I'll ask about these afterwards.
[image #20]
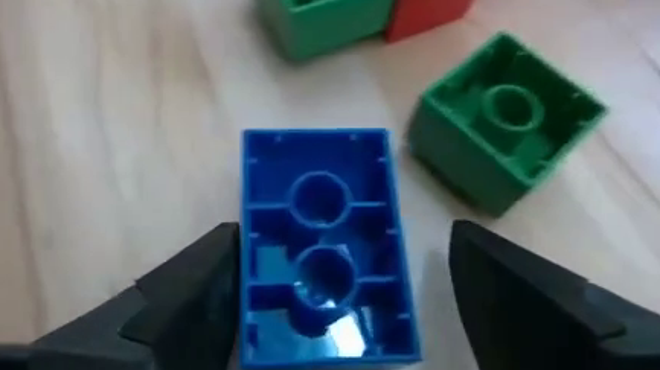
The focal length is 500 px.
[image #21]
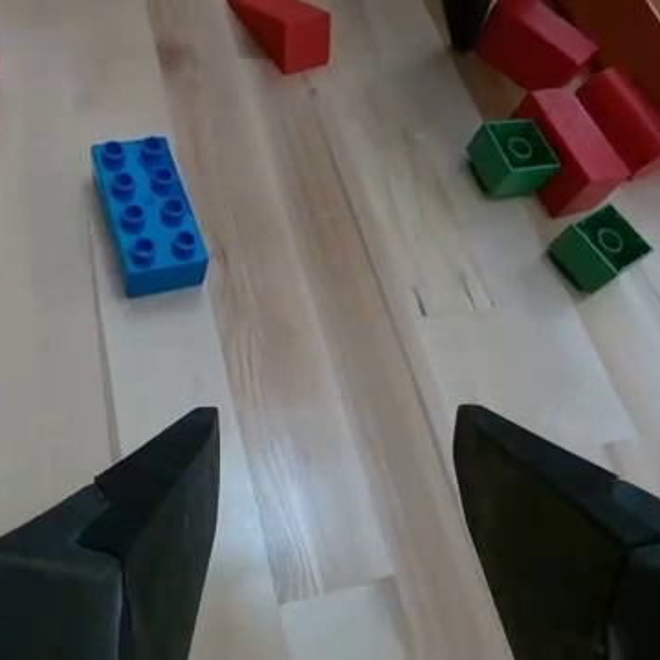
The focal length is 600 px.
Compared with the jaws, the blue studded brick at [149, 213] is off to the left.
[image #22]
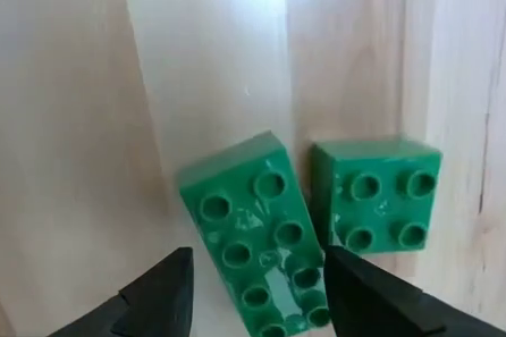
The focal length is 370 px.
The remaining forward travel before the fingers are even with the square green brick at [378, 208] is 0.6 cm.
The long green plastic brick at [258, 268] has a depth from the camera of 11.2 cm.
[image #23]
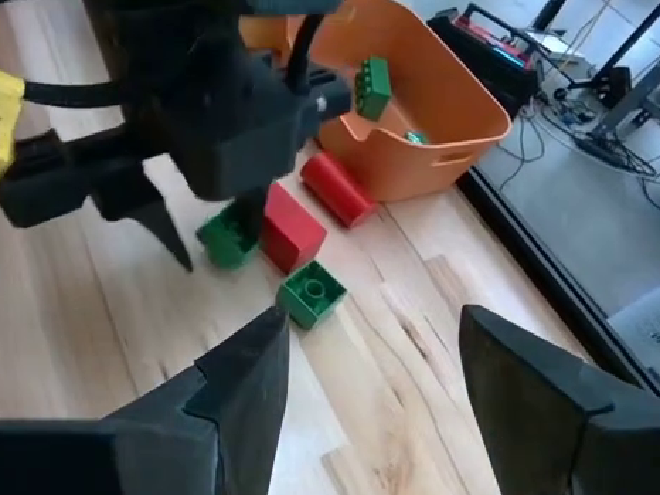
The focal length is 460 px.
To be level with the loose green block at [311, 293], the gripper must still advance 17.6 cm.
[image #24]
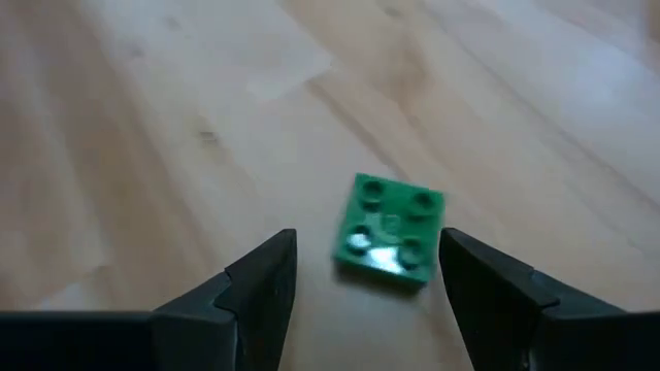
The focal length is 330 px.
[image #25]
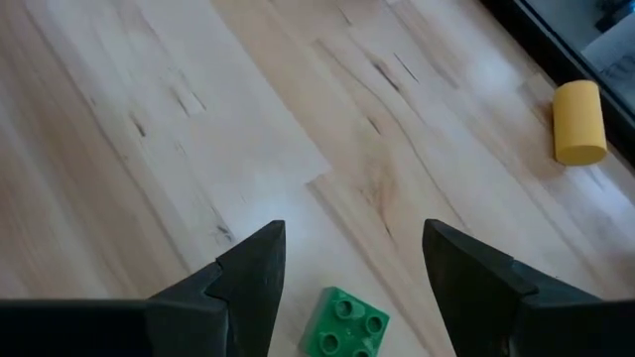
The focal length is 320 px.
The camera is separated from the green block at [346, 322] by 15.1 cm.
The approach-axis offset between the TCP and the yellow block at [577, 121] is 14.1 cm.
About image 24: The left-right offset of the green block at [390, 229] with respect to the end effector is 0.7 cm to the right.
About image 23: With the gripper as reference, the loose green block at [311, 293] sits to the left.
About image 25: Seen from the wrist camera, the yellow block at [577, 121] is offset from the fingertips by 17.8 cm to the right.
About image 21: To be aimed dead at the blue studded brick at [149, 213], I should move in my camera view up.
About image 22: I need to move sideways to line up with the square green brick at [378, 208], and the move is 3.5 cm to the right.
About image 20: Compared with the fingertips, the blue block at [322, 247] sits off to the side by 0.6 cm to the left.
